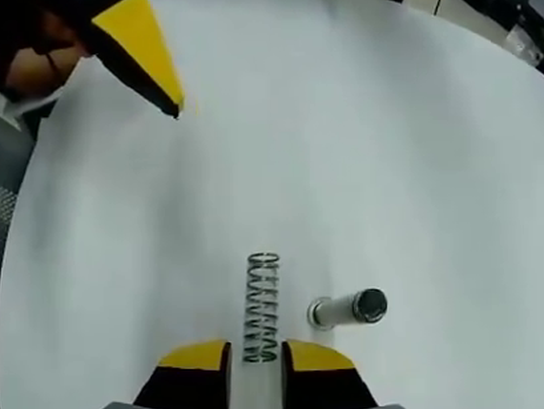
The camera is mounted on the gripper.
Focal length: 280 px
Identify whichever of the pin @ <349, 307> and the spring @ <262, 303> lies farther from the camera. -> spring
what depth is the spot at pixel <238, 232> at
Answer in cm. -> 14.6
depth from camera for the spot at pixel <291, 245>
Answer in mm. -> 146
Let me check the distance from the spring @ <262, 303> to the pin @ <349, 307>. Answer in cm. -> 5.4
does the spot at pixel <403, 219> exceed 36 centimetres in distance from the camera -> no
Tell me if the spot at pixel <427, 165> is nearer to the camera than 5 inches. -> no
